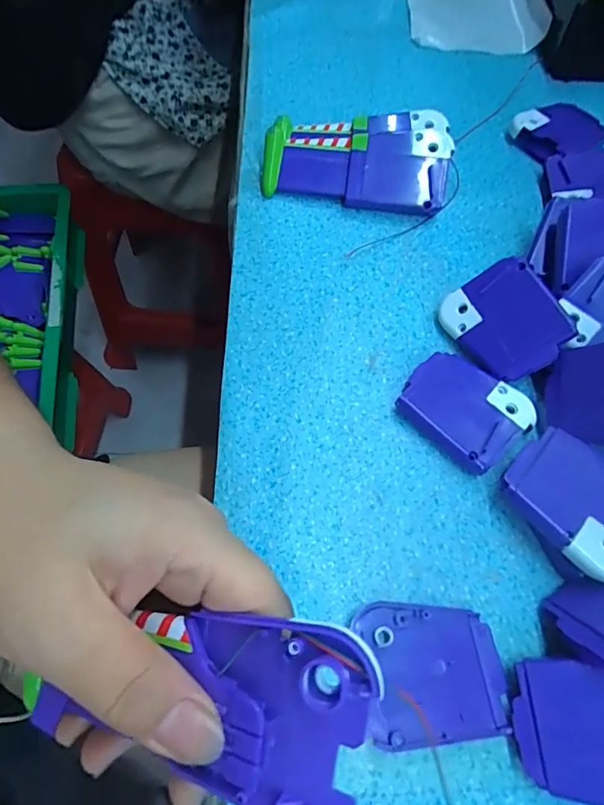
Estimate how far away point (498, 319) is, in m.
0.25
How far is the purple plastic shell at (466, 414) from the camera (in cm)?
24.7
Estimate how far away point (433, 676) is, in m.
0.20
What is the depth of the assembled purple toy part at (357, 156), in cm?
31.4
